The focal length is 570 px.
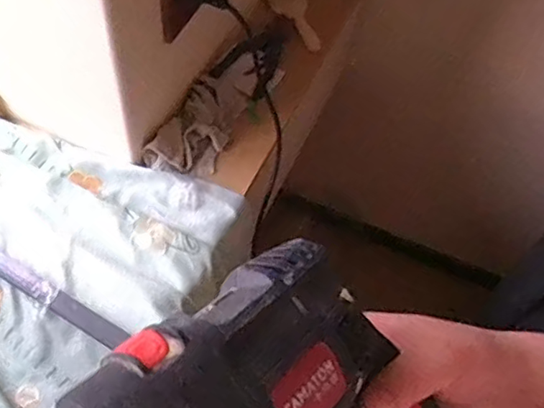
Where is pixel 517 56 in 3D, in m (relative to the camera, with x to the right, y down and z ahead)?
(0.524, -0.322, 1.355)

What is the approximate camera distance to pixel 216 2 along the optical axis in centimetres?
70.4

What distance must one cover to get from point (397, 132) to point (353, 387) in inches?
52.40

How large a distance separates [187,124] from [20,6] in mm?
277

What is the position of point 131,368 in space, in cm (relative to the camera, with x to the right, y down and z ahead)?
(-5.7, 6.6, 22.4)

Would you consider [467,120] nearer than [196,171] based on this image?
No

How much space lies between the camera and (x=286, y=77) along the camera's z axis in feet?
3.099

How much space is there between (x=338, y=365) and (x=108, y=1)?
1.533 feet

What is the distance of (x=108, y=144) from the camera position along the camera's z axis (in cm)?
79.9

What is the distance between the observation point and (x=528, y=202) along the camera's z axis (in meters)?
1.516

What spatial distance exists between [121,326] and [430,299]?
3.629ft

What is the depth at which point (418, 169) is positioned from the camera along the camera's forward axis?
63.40 inches

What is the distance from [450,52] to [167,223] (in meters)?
0.827

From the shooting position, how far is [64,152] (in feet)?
2.642

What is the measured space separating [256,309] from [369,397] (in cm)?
8.0

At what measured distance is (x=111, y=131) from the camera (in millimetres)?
789

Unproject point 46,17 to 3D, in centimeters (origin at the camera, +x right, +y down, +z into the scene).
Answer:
(-28.1, -23.4, 68.3)

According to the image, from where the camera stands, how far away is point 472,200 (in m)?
1.578

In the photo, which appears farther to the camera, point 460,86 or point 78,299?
point 460,86

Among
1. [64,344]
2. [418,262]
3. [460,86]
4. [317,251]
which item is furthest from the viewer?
[418,262]

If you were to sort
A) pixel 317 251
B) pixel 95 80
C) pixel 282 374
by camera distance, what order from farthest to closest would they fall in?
pixel 95 80
pixel 317 251
pixel 282 374

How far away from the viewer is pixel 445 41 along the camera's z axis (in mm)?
1337
